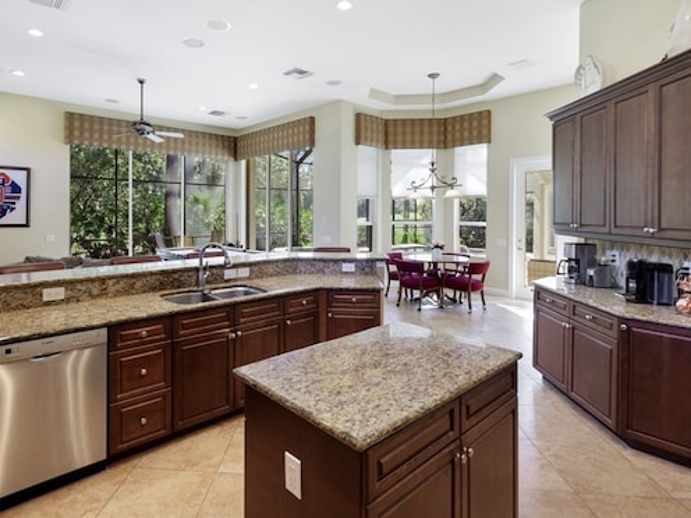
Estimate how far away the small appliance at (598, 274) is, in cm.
342.6
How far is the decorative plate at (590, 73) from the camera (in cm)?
363.1
